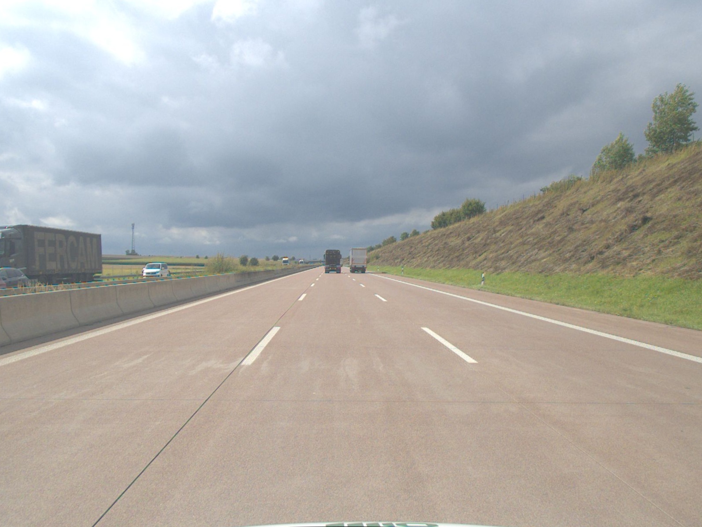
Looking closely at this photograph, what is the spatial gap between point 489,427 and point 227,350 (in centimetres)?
640

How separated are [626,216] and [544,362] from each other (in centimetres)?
3838

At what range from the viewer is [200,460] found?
18.4 feet

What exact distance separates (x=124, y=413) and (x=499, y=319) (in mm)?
13782

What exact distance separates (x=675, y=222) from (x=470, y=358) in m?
29.5

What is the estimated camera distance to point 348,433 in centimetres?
642

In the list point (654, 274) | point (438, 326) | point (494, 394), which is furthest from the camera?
point (654, 274)

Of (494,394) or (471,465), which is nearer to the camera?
(471,465)

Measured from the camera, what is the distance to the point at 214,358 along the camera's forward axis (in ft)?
37.0

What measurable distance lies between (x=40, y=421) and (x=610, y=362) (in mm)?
8428

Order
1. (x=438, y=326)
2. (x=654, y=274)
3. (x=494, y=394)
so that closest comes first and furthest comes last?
1. (x=494, y=394)
2. (x=438, y=326)
3. (x=654, y=274)

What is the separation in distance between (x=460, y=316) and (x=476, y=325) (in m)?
2.73

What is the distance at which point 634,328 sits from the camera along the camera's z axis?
56.8 feet

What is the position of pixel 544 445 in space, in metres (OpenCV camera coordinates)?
(1.65, 1.48, 6.07)

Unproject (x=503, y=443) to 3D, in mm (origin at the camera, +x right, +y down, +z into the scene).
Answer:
(1320, 1484, 6151)

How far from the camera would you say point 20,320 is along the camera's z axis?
44.6ft

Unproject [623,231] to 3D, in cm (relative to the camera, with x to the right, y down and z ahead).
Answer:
(1593, -178, 4152)

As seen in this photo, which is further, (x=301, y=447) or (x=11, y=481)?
(x=301, y=447)

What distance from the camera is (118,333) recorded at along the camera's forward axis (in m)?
14.9

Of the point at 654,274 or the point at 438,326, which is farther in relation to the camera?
the point at 654,274

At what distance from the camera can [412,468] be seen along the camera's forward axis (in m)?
5.32

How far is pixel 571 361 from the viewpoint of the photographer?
11.2 meters

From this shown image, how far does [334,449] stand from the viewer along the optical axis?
5864mm
